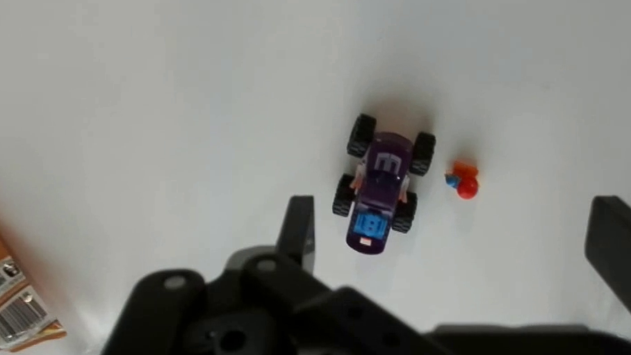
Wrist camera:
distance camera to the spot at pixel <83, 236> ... 398 mm.
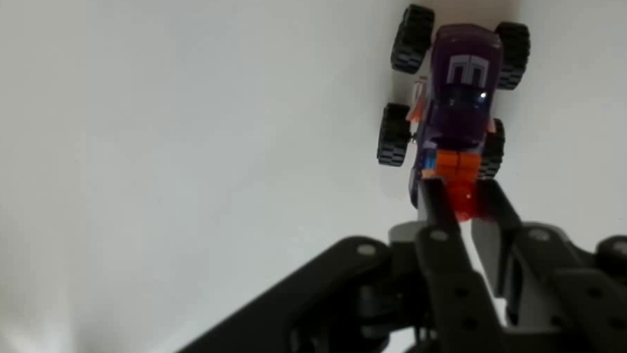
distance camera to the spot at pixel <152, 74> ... 245 mm.
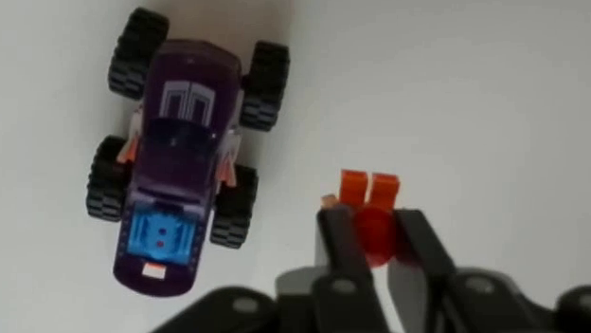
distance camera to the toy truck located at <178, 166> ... 197 mm.
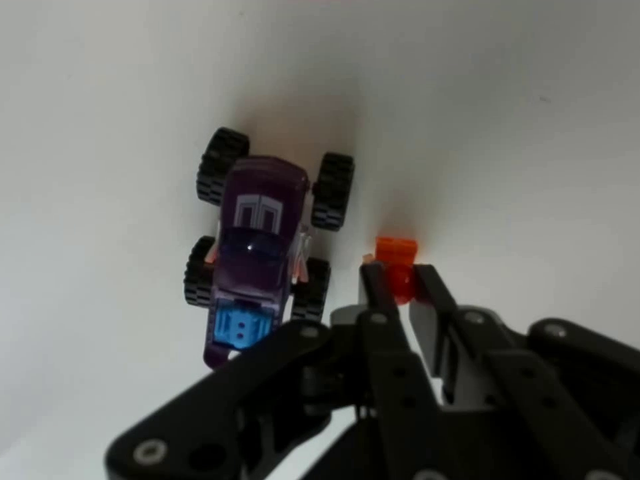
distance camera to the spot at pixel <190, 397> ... 96 mm.
